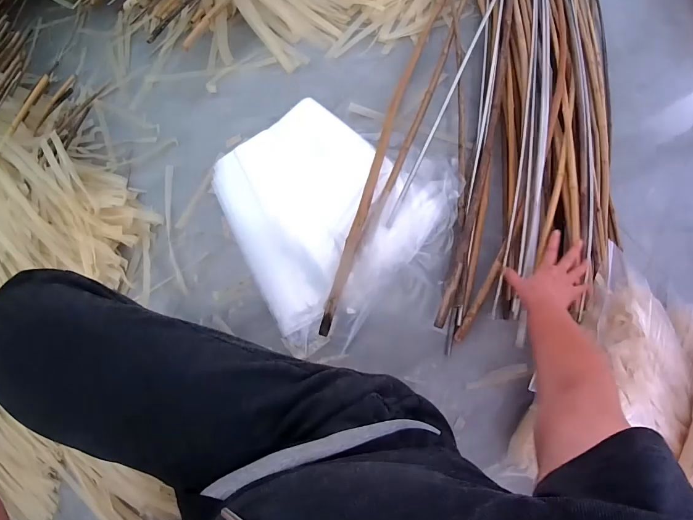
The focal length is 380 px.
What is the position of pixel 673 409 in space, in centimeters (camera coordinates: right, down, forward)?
(55.0, 24.9, 42.3)

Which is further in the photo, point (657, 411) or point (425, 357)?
point (425, 357)

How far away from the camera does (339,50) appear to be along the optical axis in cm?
76.4

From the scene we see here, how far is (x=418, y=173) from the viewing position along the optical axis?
2.318 ft

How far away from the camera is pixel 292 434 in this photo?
12.34 inches

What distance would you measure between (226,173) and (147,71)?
40.0cm

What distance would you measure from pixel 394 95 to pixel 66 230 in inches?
29.52

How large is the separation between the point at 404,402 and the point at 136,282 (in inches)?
24.45

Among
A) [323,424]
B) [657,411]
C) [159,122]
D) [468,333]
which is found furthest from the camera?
[159,122]

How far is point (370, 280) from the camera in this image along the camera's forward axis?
0.67 m

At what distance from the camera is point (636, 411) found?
0.42m

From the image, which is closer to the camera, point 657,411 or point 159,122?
point 657,411

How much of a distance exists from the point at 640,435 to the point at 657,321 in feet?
1.54

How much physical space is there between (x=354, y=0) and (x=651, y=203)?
0.89 metres

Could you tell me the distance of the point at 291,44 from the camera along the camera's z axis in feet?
2.50

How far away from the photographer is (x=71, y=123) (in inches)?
25.01

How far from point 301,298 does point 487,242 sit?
383 mm

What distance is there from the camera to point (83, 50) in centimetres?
79.8

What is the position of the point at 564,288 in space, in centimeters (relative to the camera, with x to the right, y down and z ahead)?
(34.4, 4.1, 52.8)

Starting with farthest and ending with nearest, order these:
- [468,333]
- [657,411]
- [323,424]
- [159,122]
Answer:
[159,122]
[468,333]
[657,411]
[323,424]

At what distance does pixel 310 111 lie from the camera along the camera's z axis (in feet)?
3.23

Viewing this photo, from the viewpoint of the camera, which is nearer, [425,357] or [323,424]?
[323,424]

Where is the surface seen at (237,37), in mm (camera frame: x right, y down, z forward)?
(-276, -540, 779)
